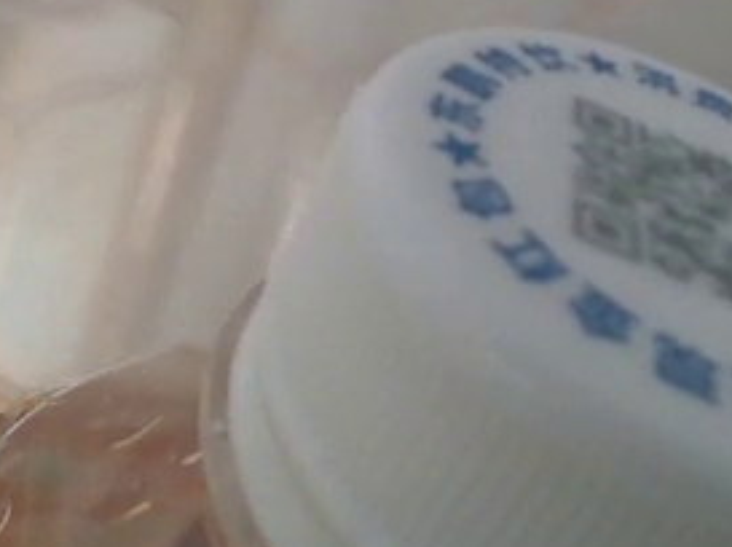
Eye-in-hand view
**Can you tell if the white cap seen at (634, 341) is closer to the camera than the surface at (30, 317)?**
Yes.

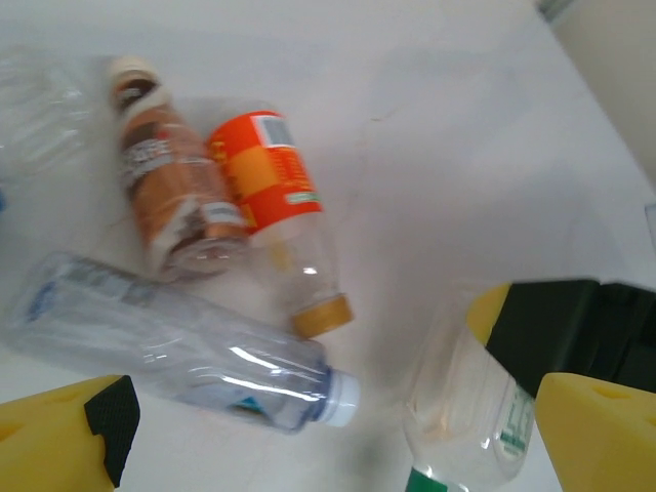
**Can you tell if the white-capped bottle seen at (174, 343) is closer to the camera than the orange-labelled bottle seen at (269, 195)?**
Yes.

